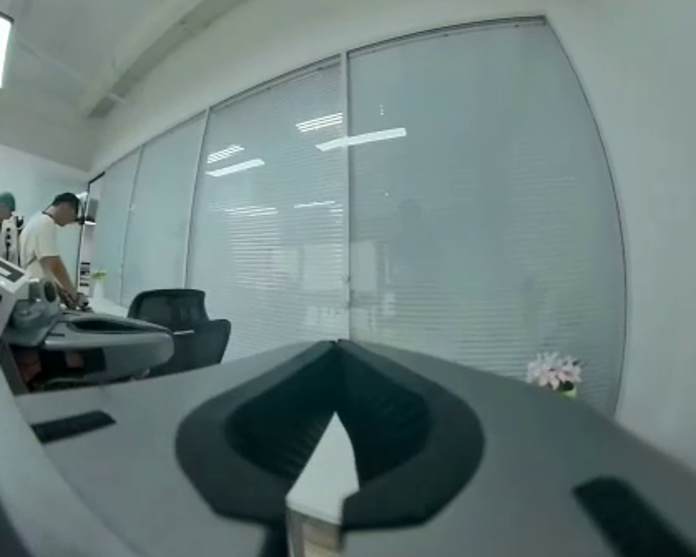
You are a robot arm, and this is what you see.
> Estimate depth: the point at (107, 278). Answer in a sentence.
The camera sees the point at (107, 278) at a depth of 204.6 cm.
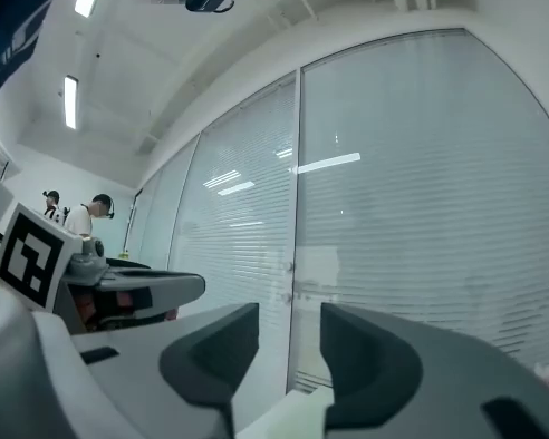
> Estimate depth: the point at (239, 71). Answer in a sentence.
The camera sees the point at (239, 71) at a depth of 155.3 cm.
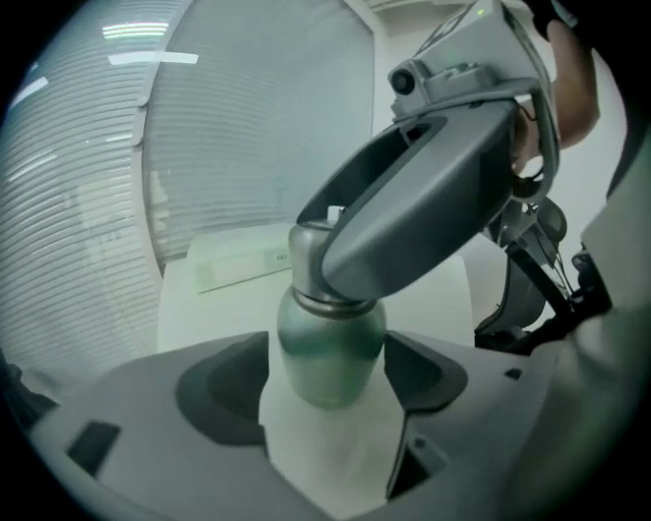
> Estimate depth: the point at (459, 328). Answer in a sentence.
The camera sees the point at (459, 328) at a depth of 17.5 cm.
